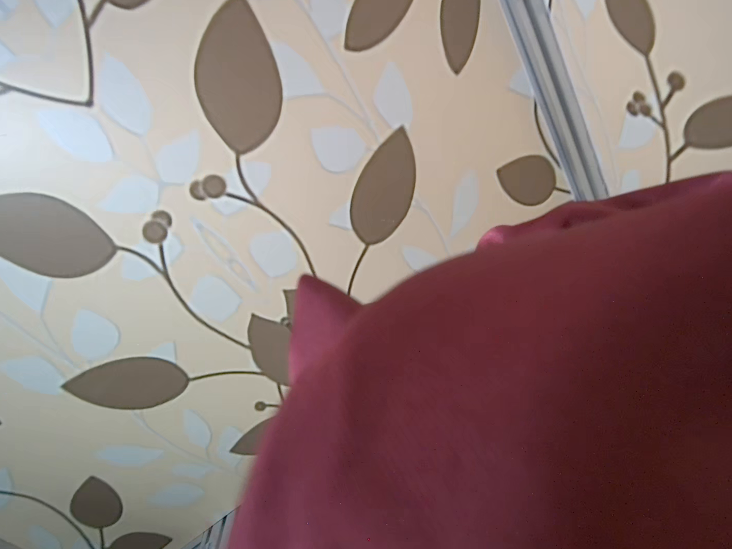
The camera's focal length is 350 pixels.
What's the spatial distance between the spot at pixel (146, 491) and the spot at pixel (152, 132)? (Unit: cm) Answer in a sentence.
Measured point to point, the spot at pixel (146, 491) and the spot at pixel (152, 132) are 55.1 cm apart.

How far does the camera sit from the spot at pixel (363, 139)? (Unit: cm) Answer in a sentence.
The distance between the lens and the spot at pixel (363, 139) is 45.0 cm.

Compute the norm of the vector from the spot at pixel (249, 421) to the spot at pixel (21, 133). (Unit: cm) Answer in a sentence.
A string stretched from the spot at pixel (249, 421) to the spot at pixel (21, 133) would measure 45.8 cm.

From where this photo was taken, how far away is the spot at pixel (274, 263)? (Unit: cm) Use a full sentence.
The distance from the camera to the spot at pixel (274, 263) comes out to 50.2 cm.

